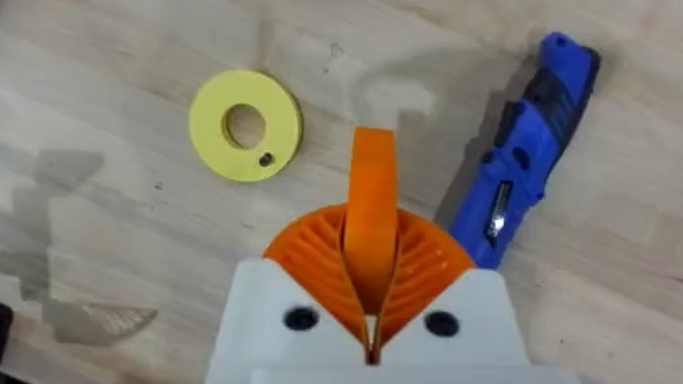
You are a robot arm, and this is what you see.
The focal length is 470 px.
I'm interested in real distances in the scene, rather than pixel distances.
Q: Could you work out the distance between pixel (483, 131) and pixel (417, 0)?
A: 4.6 in
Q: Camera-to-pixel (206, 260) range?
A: 16.7 in
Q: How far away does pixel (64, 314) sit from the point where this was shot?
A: 17.7 in
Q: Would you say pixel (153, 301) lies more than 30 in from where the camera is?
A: no
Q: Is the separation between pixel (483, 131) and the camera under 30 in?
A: yes
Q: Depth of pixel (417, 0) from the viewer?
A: 14.1 in
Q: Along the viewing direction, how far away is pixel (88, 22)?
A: 15.1 in
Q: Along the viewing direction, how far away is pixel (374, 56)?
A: 14.6 in
